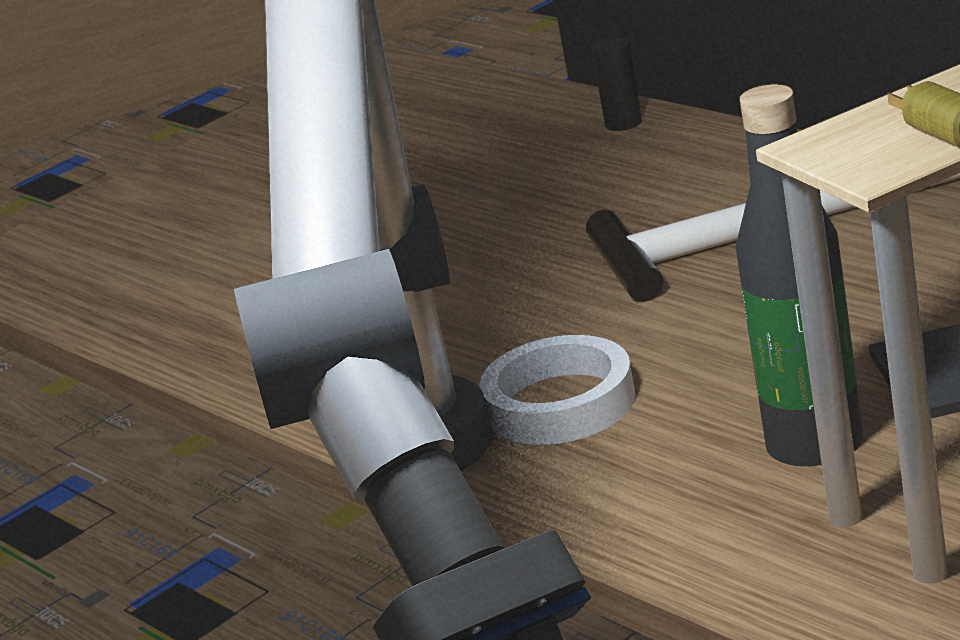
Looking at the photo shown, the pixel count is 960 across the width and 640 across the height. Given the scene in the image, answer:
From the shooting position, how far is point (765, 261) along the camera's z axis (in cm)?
126.1

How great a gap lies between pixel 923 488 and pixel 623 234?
46.9cm

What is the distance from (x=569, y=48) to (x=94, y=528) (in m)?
1.121

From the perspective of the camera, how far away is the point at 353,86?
1.053 meters

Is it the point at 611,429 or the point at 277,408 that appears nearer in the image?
the point at 277,408

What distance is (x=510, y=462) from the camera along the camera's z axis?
4.560 feet

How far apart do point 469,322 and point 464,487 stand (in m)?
0.643

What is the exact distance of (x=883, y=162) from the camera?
111.3 centimetres

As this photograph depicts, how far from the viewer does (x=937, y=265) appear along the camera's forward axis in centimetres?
151.3

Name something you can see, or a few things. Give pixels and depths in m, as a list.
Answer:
- bottle (780,293): 1.267 m

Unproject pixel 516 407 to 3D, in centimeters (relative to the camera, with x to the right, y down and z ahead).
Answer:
(2.3, 5.6, 140.1)

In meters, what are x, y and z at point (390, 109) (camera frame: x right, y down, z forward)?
(-0.052, -0.122, 1.267)

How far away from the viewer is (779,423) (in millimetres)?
1315

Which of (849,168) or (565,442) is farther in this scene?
(565,442)

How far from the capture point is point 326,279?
3.111ft

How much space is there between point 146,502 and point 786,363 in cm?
190.5

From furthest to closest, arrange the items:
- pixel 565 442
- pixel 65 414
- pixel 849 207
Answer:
pixel 65 414 → pixel 849 207 → pixel 565 442

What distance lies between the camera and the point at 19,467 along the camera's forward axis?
322.6 cm
